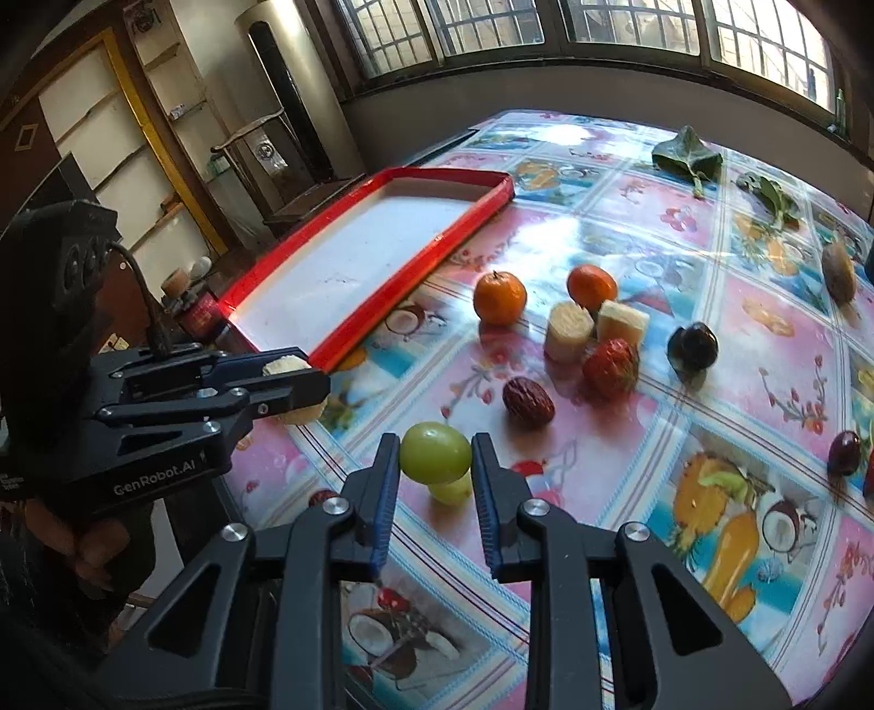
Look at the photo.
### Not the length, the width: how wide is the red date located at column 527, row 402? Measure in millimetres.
21

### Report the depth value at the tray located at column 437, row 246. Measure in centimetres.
25.3

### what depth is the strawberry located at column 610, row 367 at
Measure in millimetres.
148

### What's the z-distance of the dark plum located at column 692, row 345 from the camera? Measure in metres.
0.148

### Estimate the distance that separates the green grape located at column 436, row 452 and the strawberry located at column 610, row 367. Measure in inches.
3.8

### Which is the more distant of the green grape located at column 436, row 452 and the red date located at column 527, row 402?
red date

